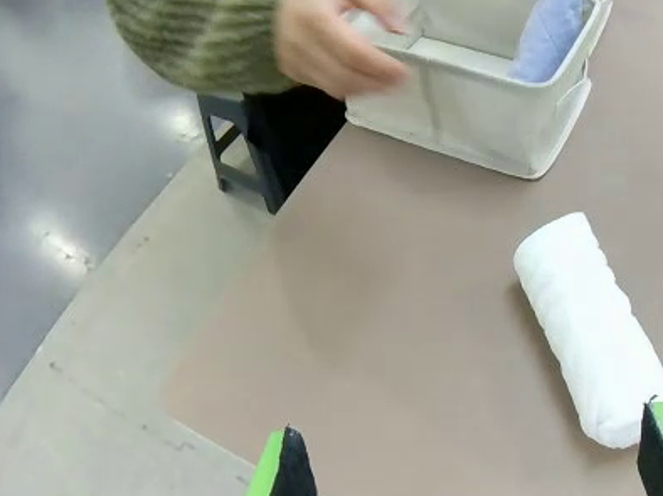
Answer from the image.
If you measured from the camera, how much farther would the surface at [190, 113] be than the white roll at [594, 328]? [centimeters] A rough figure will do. 183cm
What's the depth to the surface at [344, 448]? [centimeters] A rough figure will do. 54cm
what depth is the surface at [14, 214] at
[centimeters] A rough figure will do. 217cm
